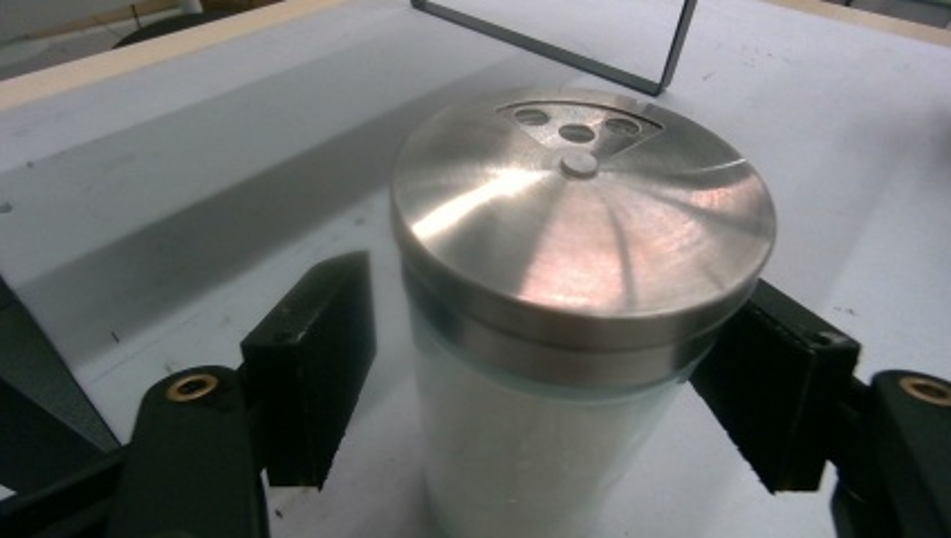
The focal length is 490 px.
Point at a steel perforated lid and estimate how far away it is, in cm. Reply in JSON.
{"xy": [586, 216], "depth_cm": 5.7}
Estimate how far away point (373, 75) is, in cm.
29.6
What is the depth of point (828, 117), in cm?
28.2
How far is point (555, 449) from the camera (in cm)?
6.4
